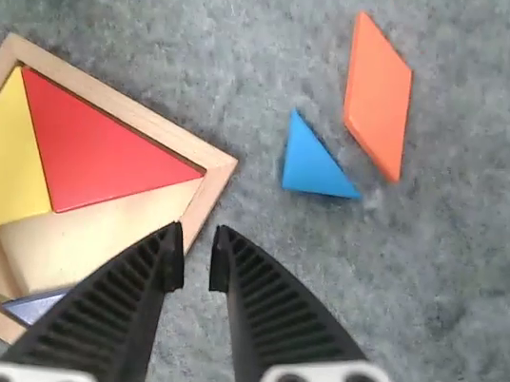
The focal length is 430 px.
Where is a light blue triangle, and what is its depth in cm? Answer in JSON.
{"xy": [313, 165], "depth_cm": 18.4}
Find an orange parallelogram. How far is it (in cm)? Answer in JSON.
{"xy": [380, 93], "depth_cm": 18.3}
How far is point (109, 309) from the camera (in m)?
0.09
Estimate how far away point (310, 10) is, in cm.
19.6
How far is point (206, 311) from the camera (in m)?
0.19
